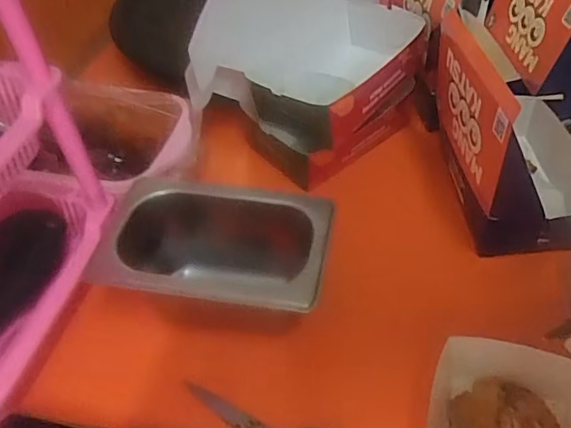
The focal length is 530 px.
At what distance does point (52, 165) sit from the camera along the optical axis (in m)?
0.520

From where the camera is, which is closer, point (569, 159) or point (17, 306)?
point (17, 306)

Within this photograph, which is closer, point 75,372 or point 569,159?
point 75,372

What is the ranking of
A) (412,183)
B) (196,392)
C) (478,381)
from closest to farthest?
(478,381)
(196,392)
(412,183)

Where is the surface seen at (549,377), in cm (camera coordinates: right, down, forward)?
(21.3, 13.1, 41.4)

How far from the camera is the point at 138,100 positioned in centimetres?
57.5

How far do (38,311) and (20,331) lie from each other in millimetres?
20

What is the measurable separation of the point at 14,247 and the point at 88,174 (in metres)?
0.093

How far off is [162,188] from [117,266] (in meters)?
0.095

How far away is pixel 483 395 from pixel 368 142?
0.303 metres

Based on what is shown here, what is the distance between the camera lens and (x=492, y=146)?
436mm

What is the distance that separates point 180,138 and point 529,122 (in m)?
0.399

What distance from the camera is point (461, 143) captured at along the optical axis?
511mm

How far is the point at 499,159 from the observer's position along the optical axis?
42.8 centimetres

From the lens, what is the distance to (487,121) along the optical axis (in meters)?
0.438

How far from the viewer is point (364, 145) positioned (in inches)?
23.73

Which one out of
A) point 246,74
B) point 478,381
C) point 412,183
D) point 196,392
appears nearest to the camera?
point 478,381

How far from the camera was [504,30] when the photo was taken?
0.646 meters

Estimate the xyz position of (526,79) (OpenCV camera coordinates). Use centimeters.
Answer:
(28.7, -15.9, 60.1)

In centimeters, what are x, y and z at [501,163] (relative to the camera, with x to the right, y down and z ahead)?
(18.1, -4.2, 42.8)

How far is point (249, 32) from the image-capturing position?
566mm

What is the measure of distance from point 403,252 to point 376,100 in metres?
0.166

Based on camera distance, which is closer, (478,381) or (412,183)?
(478,381)
